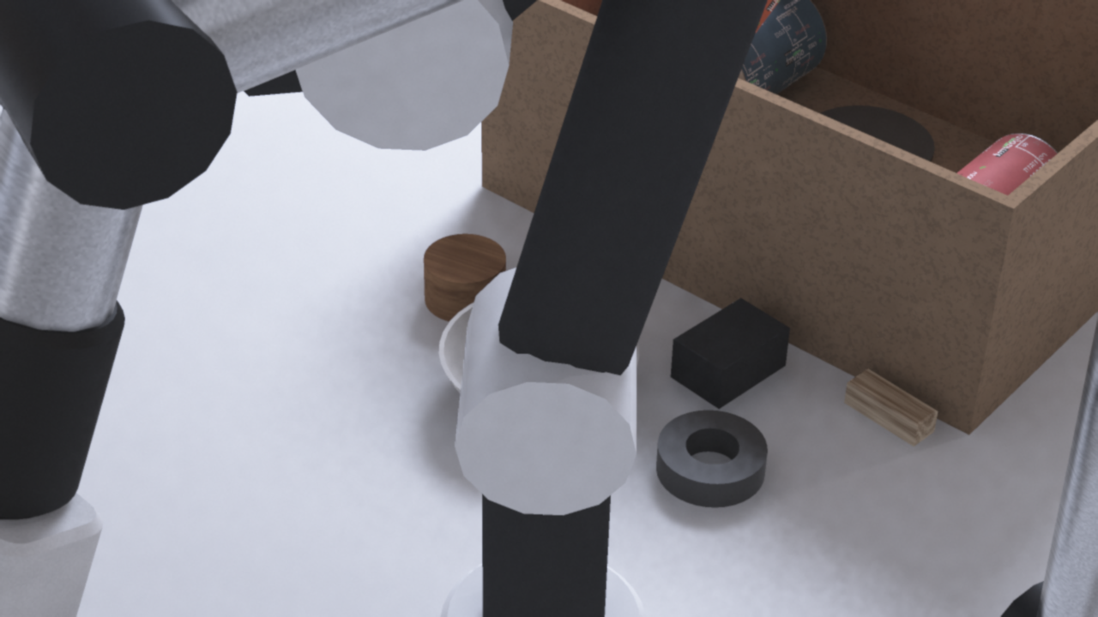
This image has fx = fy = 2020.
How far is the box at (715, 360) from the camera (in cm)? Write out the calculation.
Physical size ≈ 7.3 cm
Endpoints: (681, 383), (778, 320)
Apparent size = sqrt((778 - 681)^2 + (383 - 320)^2) = 116 px
Depth = focal length * physical size / apparent size = 2020 * 7.3 / 116 = 127.1 cm
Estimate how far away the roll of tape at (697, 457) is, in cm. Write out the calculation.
Physical size ≈ 6.3 cm
Endpoints: (657, 454), (765, 463)
Apparent size = sqrt((765 - 657)^2 + (463 - 454)^2) = 108 px
Depth = focal length * physical size / apparent size = 2020 * 6.3 / 108 = 117.8 cm
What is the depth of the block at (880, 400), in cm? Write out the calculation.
Physical size ≈ 5.9 cm
Endpoints: (849, 381), (931, 432)
Apparent size = sqrt((931 - 849)^2 + (432 - 381)^2) = 97 px
Depth = focal length * physical size / apparent size = 2020 * 5.9 / 97 = 122.9 cm
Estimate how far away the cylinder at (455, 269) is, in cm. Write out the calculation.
Physical size ≈ 5.9 cm
Endpoints: (425, 300), (488, 238)
Apparent size = sqrt((488 - 425)^2 + (300 - 238)^2) = 88 px
Depth = focal length * physical size / apparent size = 2020 * 5.9 / 88 = 135.4 cm
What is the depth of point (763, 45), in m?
1.464
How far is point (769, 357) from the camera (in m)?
1.261
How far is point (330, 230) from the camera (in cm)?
138.9
